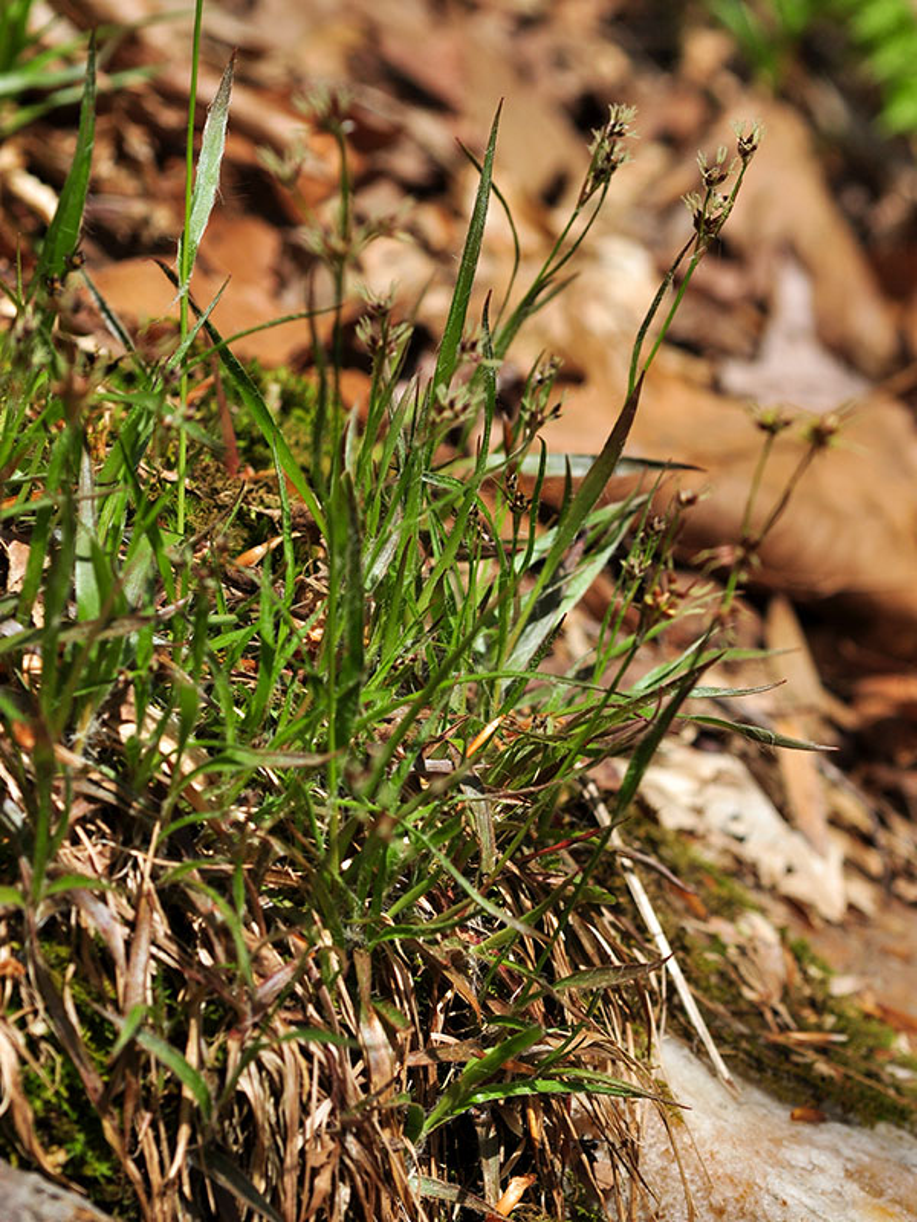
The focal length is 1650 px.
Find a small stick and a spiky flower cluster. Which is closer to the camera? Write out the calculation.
Small stick: at (659, 937), depth ≈ 34.3 cm
Spiky flower cluster: at (607, 150), depth ≈ 26.5 cm
Depths: 26.5 < 34.3
Closer to the camera: spiky flower cluster
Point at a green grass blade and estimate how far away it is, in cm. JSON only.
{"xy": [72, 190], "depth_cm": 28.9}
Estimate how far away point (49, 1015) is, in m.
0.266
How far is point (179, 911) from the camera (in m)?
0.287
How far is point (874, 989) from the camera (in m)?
0.431
